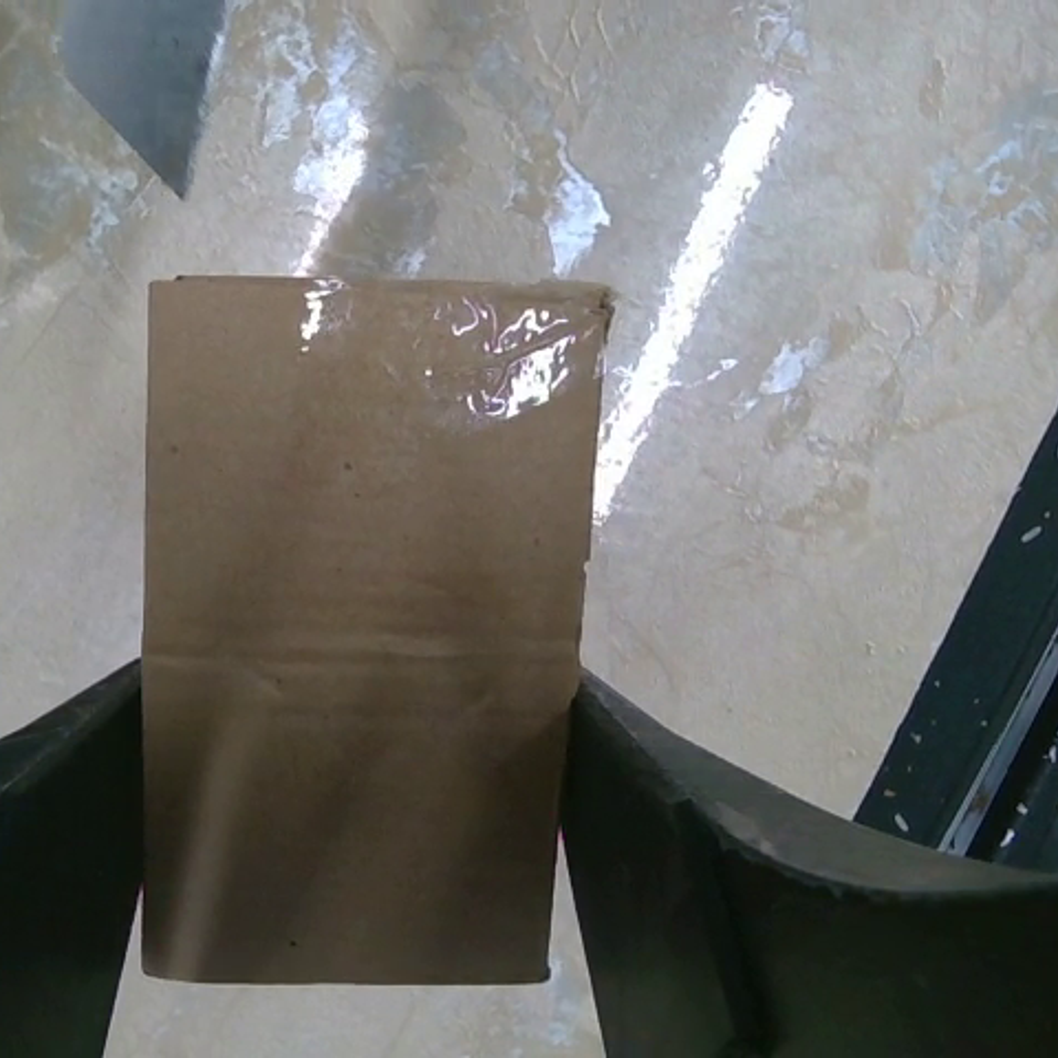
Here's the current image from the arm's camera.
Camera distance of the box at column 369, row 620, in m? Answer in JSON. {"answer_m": 0.119}
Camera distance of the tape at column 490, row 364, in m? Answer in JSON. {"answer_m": 0.115}
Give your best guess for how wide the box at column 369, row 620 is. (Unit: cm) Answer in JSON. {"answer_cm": 6.1}
